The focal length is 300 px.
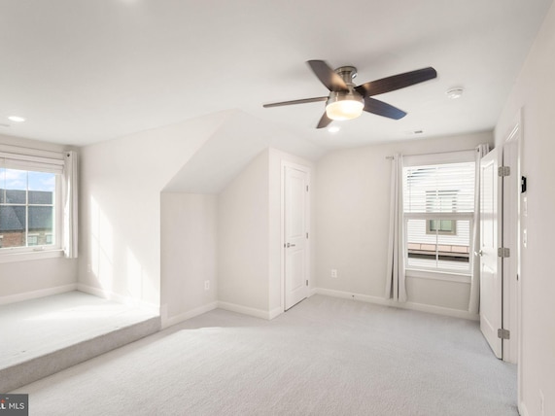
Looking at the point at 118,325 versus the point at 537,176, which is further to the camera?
the point at 118,325

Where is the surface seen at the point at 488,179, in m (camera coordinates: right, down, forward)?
(2.22, -0.30, 3.17)

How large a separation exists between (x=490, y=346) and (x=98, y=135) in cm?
533

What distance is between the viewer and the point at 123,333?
3.14 m

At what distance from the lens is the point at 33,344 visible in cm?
275

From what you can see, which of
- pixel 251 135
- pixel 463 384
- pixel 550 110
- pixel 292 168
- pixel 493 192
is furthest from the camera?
pixel 292 168

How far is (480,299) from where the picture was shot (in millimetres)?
3667

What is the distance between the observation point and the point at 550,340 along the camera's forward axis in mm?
1529

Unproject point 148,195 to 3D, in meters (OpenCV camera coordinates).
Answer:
(-1.65, -0.16, 3.77)

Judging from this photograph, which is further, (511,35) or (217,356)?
(217,356)

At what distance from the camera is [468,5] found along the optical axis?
5.00ft

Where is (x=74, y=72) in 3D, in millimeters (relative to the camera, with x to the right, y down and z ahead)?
(-1523, -1016, 2201)

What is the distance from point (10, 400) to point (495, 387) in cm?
378

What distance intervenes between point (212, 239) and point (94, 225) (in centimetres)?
185

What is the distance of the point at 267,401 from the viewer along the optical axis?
2.24m

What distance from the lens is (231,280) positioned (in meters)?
4.27

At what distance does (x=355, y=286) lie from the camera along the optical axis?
4.76 meters

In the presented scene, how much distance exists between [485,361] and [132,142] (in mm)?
4707

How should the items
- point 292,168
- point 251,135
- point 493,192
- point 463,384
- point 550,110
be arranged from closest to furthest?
point 550,110 → point 463,384 → point 493,192 → point 251,135 → point 292,168

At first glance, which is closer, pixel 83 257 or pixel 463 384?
pixel 463 384

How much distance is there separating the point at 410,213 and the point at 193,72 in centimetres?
355

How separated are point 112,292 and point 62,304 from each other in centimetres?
59

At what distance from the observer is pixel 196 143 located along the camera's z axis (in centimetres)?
332
